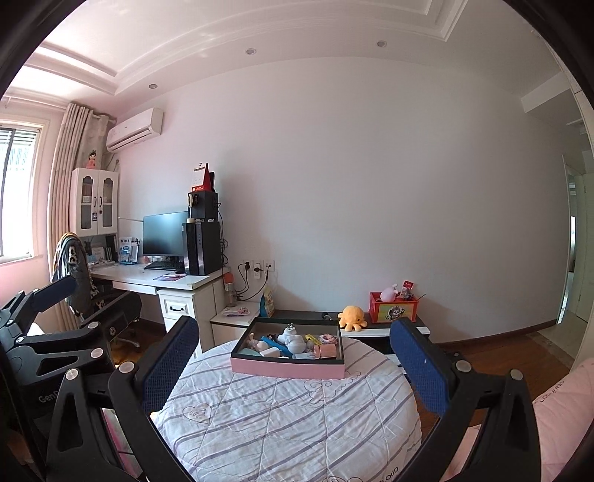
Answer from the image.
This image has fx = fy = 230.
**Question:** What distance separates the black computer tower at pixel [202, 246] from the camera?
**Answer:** The black computer tower at pixel [202, 246] sits about 1.46 meters away.

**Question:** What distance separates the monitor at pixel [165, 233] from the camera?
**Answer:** The monitor at pixel [165, 233] sits about 1.70 meters away.

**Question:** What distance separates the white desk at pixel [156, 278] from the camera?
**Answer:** The white desk at pixel [156, 278] sits about 1.41 meters away.

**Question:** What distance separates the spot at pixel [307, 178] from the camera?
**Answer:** The spot at pixel [307, 178] sits about 1.63 meters away.

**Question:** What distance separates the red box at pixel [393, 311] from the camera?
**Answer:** The red box at pixel [393, 311] sits about 1.42 meters away.

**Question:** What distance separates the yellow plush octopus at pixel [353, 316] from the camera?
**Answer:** The yellow plush octopus at pixel [353, 316] sits about 1.39 meters away.

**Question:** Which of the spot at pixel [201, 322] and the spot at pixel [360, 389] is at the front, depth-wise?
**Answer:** The spot at pixel [360, 389], it seems.

